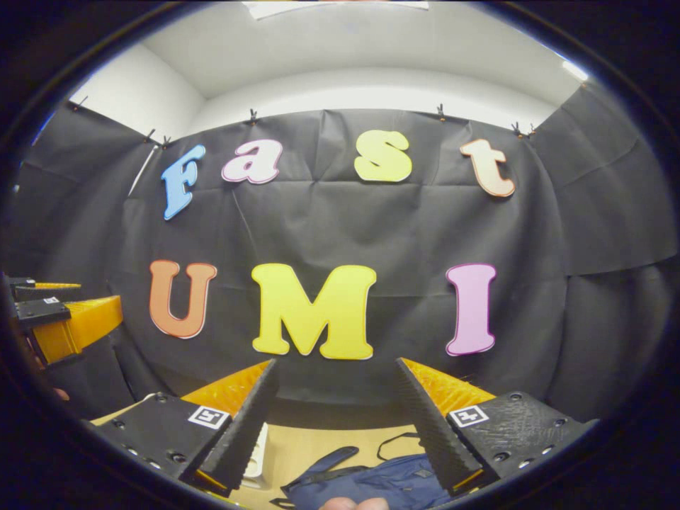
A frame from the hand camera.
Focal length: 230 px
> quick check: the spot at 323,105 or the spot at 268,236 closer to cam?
spot at 268,236
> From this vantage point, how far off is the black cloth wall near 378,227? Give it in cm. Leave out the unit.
62.7
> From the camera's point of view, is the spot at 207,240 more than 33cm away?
Yes.
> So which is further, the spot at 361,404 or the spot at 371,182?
spot at 371,182
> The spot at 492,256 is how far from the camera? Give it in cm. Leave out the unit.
57.4
